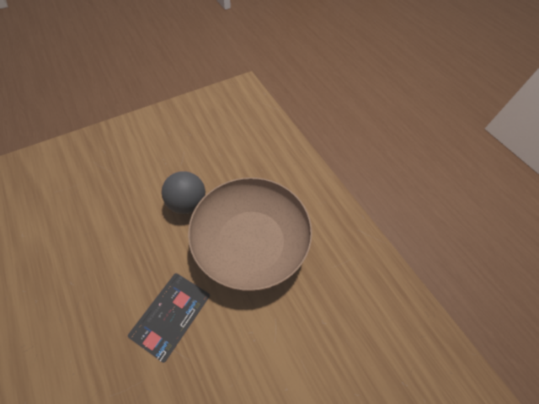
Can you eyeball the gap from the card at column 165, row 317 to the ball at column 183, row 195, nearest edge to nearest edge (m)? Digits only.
0.076

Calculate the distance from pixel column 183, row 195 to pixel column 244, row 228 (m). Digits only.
0.090

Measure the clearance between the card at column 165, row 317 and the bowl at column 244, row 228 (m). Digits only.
0.029

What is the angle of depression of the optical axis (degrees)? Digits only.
60

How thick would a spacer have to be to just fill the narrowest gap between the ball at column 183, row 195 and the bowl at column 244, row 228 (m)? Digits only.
0.008

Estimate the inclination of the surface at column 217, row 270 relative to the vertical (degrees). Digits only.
46

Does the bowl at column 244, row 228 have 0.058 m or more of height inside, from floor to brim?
No.

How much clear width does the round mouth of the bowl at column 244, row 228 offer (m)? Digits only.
0.144

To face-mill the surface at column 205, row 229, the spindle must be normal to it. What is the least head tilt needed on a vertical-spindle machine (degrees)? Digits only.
44

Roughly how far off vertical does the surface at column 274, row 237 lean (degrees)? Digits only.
90

